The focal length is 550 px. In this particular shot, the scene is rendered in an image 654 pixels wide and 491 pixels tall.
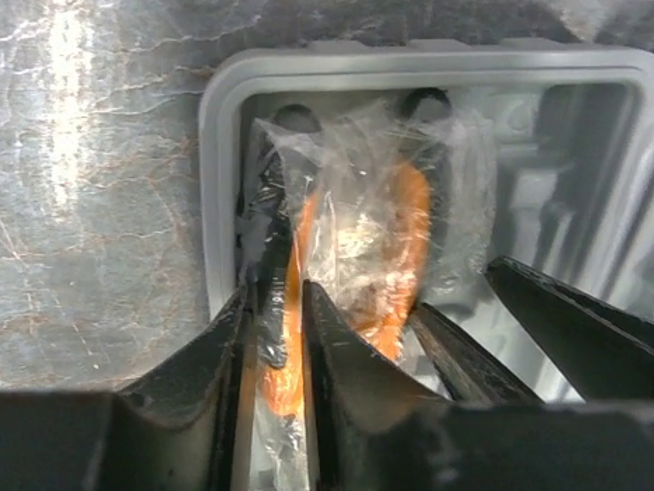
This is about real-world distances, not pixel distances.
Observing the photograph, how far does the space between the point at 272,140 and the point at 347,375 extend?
0.205 ft

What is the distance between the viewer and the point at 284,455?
193 mm

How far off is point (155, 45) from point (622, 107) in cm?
12.5

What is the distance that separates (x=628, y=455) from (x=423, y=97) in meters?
0.115

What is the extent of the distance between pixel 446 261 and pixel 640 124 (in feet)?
0.208

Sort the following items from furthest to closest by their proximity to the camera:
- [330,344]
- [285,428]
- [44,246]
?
1. [285,428]
2. [44,246]
3. [330,344]

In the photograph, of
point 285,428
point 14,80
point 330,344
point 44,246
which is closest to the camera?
point 330,344

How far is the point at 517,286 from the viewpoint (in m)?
0.166

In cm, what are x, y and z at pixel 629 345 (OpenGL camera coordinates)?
(7.1, -2.4, -13.5)

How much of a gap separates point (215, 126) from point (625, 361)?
11.3 cm

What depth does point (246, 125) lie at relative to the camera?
133mm

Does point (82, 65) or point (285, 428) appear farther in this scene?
point (285, 428)

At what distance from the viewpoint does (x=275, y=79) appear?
121mm

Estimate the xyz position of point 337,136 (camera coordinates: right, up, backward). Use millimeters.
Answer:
(2, 27, -135)

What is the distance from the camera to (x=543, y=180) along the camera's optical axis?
17.1 centimetres

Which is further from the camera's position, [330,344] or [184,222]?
[184,222]

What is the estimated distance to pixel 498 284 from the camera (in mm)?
174

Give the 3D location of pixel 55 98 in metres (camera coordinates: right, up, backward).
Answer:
(-0.070, 0.038, -0.135)

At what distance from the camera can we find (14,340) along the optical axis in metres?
0.175

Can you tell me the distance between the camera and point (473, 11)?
0.148 m

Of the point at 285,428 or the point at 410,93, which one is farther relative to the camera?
the point at 285,428

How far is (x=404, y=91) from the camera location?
14.0cm

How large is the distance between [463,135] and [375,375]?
80mm
